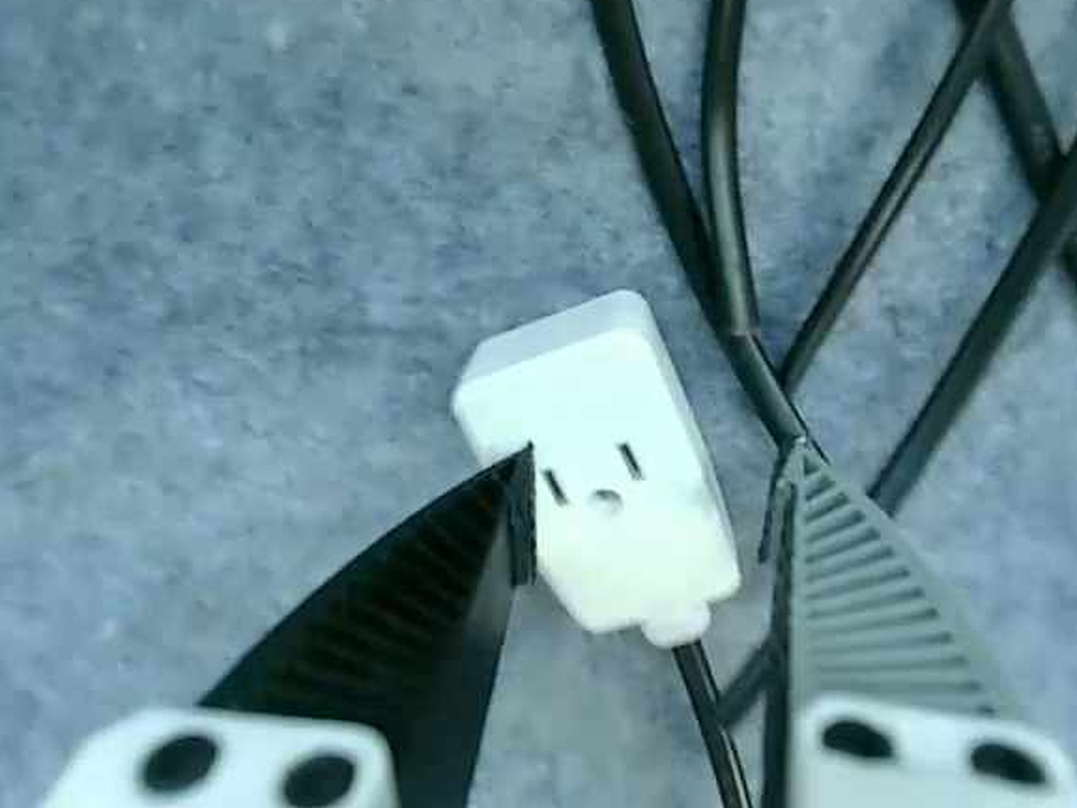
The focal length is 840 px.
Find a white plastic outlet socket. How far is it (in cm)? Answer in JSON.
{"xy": [591, 419], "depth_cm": 12.2}
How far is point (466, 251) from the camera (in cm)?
12.2
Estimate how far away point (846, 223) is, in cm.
11.9
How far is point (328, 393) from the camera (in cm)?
13.2
